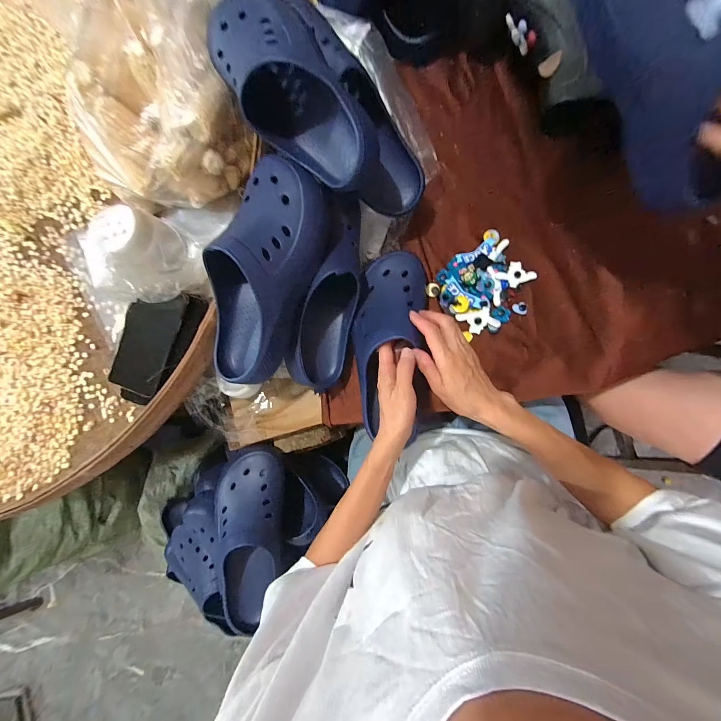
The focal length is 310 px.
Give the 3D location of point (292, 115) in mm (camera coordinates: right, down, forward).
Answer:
(-86, -309, 390)

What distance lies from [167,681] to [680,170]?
2.114 metres

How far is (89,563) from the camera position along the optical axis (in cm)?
138.0

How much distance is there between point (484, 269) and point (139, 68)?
20.64 inches

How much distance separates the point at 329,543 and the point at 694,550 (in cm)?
34.5

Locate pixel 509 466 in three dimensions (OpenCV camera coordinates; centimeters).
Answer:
(22.4, 15.9, 46.5)

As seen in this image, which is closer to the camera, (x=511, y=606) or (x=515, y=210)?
(x=511, y=606)

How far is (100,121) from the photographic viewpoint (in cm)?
39.8

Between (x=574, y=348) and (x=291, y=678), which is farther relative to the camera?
(x=574, y=348)

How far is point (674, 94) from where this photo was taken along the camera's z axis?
244 mm

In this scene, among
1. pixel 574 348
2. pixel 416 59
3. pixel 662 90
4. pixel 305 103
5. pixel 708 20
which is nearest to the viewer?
pixel 708 20

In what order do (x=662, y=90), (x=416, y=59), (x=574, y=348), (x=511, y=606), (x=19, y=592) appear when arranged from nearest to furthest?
(x=511, y=606)
(x=662, y=90)
(x=574, y=348)
(x=416, y=59)
(x=19, y=592)

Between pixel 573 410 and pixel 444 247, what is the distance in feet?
1.320

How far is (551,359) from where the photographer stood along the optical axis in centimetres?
46.3

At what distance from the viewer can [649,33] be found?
0.753 ft

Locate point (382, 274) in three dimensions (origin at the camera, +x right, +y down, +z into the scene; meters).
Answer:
(0.033, -0.126, 0.452)

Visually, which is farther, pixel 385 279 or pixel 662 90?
pixel 385 279

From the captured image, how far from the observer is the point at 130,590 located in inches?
51.75

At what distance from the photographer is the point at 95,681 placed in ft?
4.367

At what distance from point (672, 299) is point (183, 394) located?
0.704m

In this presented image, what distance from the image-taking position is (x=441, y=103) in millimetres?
520

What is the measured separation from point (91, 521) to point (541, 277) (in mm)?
1401

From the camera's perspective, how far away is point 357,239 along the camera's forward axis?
18.32 inches
